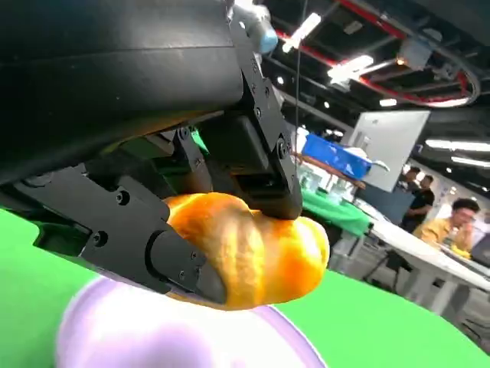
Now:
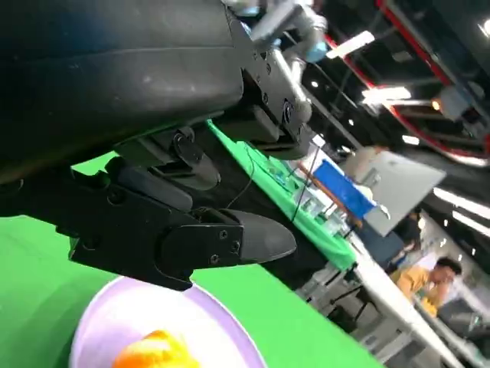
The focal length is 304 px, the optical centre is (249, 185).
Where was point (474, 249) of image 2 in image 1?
[484, 187]
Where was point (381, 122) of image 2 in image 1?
[355, 95]
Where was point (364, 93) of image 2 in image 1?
[329, 73]
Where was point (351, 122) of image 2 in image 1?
[326, 104]
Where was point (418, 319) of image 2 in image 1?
[452, 262]
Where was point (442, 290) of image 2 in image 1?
[467, 232]
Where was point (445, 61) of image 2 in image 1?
[395, 17]
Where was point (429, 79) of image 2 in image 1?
[386, 39]
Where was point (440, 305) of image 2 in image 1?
[471, 248]
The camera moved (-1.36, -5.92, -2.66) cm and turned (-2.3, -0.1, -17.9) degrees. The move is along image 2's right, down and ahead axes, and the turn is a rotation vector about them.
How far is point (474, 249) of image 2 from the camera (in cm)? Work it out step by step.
Same point in image 1: (484, 187)
Lens distortion: too large to triangulate
Depth by eye: about 537.8 cm
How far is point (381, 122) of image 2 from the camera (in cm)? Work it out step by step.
Same point in image 1: (355, 95)
Lens distortion: small
With the camera's turn undone = (355, 95) rotated by (2.3, 0.1, 17.9) degrees = (381, 119)
Parallax in y = 119 - 122 = -3 px, too small to triangulate
Depth by eye: about 601.4 cm
